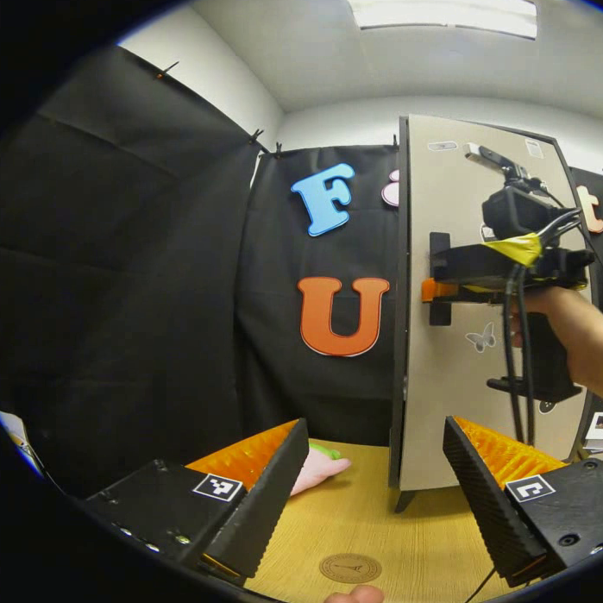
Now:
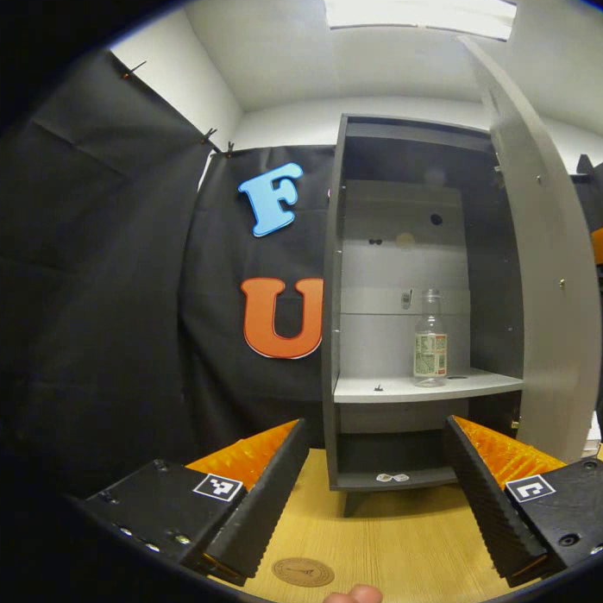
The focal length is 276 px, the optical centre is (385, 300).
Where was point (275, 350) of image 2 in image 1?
[332, 348]
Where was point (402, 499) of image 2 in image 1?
[451, 496]
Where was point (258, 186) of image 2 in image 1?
[310, 186]
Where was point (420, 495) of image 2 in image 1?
hidden
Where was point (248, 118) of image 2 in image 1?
[290, 119]
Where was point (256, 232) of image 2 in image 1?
[311, 232]
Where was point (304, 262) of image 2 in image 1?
[360, 262]
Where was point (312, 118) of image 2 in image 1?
[357, 118]
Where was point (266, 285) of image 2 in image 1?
[323, 284]
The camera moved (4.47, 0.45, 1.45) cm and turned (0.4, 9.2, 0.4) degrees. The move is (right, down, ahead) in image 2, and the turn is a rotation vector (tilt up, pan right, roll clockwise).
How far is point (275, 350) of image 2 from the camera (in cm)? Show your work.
Match in image 1: (332, 348)
Lens distortion: too large to triangulate
Estimated depth ≈ 84.3 cm
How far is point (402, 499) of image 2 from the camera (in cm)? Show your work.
Match in image 1: (451, 496)
Lens distortion: too large to triangulate
Estimated depth ≈ 47.6 cm
